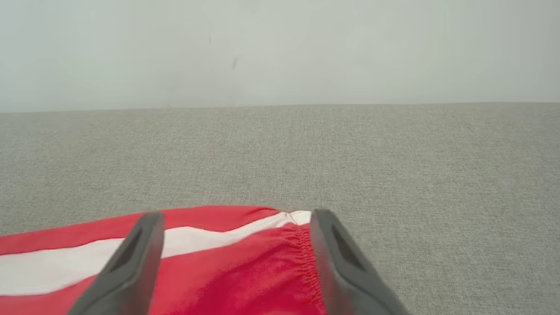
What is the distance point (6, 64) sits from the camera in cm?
60.4

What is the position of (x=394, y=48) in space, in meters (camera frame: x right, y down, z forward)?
(0.160, -0.151, 0.552)

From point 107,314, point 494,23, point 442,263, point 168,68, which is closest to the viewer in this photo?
point 107,314

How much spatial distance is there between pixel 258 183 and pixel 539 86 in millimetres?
482

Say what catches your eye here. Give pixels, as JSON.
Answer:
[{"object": "waistband", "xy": [305, 250]}]

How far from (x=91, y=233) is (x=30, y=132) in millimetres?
240

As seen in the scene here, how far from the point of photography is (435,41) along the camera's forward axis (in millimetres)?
542

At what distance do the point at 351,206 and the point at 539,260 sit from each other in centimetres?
12.0

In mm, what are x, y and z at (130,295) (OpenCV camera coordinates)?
(-34, 31, 77)

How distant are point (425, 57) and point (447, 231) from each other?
371mm

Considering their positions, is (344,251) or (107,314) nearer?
(107,314)

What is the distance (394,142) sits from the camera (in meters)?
0.348

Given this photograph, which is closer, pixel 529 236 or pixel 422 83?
pixel 529 236

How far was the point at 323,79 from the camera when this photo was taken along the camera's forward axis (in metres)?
0.583

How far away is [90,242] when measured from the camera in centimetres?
23.2

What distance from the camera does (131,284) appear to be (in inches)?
3.04

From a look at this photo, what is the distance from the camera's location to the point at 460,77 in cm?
56.4

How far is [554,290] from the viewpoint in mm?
210
